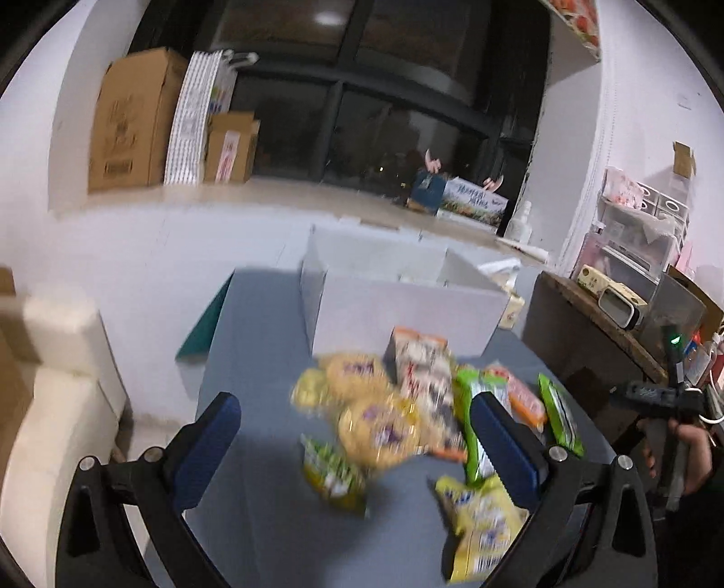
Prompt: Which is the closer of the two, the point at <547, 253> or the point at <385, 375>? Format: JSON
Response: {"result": "point at <385, 375>"}

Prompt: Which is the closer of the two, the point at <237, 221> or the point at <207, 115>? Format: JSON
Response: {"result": "point at <237, 221>"}

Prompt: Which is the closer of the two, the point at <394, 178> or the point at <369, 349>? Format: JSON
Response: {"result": "point at <369, 349>"}

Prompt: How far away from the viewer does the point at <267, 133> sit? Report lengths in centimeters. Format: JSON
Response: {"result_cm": 87.1}

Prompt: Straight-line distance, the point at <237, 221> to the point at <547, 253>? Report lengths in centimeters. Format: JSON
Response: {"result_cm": 91.5}

